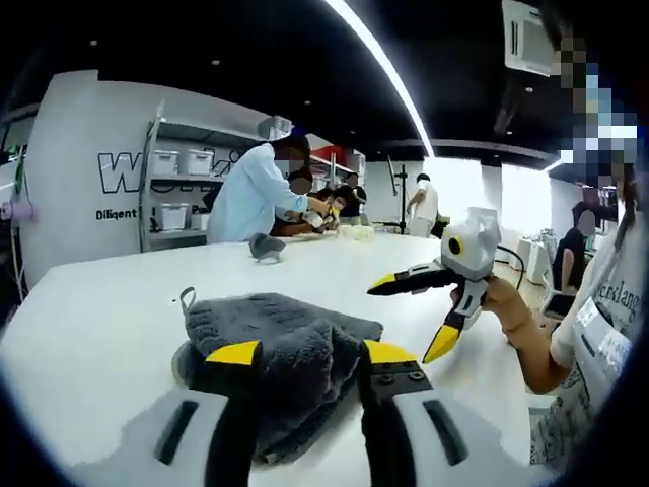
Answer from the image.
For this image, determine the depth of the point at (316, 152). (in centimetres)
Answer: around 438 cm
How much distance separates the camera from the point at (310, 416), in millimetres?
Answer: around 141 mm
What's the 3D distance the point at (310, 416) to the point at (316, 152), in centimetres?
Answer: around 477 cm
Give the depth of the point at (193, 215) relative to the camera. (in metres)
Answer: around 2.10 m
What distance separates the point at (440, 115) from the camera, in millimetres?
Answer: around 2961 mm
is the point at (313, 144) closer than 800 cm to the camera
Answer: yes
